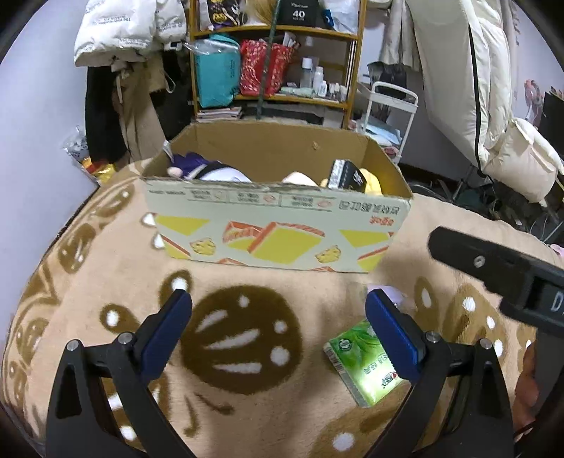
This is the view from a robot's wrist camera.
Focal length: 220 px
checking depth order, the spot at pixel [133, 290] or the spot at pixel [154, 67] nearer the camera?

The spot at pixel [133, 290].

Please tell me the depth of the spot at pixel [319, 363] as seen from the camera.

~0.17 m.

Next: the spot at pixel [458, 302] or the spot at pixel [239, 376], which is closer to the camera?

The spot at pixel [239, 376].

